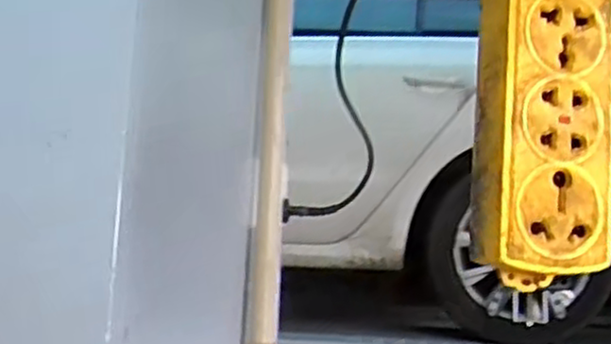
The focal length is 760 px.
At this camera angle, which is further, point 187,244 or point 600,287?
point 600,287

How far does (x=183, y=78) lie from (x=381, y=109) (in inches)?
53.55

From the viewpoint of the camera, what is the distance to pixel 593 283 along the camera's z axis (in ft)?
7.53

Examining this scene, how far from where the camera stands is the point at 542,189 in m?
0.37

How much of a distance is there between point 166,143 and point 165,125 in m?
0.02

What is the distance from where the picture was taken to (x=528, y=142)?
37.0cm

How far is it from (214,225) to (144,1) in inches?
10.33

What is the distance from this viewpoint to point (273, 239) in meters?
0.84

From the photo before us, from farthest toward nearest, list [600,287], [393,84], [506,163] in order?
[600,287]
[393,84]
[506,163]

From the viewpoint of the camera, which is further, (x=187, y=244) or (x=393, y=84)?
(x=393, y=84)

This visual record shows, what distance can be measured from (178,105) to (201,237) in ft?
0.49

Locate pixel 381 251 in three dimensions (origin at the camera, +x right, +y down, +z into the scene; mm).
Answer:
(248, 259, 2467)

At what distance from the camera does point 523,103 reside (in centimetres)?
36.9

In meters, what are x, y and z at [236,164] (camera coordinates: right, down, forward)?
(-0.078, -0.008, 0.859)

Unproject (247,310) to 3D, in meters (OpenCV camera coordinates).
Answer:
(-0.063, 0.152, 0.842)

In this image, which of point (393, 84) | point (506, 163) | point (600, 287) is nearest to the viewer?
point (506, 163)

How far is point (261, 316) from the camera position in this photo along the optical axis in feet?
2.69

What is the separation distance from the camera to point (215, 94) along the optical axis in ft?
2.83

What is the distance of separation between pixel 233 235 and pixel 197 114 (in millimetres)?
141

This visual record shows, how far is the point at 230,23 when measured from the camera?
86.4cm

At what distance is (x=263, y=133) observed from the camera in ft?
2.80

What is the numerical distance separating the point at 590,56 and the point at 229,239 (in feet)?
1.77

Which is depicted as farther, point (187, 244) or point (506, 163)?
point (187, 244)
